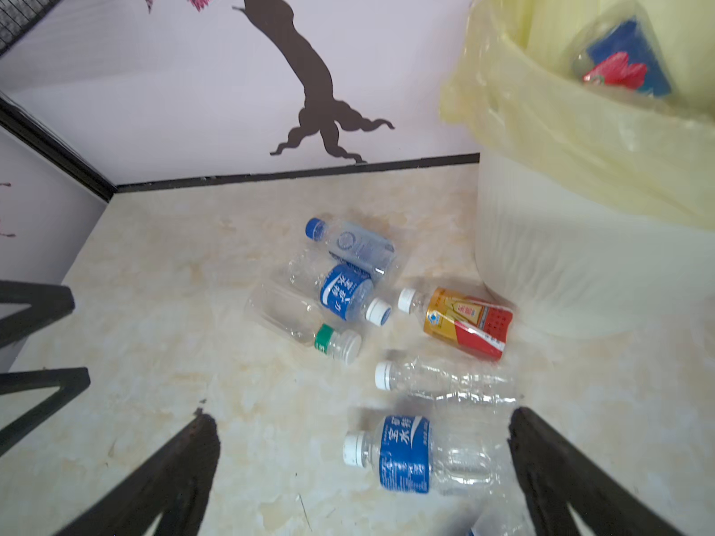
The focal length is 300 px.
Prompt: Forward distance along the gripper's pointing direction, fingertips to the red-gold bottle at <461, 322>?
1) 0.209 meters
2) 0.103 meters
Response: 1

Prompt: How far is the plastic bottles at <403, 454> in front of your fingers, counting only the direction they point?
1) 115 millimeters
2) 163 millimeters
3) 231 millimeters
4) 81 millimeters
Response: 1

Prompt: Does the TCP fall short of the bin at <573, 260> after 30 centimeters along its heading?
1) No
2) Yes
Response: 1

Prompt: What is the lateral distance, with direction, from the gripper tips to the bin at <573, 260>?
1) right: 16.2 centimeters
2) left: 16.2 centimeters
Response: 1

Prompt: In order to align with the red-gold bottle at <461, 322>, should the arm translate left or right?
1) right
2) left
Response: 1

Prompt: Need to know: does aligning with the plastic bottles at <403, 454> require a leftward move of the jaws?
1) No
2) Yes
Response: 1

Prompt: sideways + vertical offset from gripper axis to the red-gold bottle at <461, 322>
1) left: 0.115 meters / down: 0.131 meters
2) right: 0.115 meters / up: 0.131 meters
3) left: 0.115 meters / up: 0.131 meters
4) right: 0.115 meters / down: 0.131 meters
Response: 4

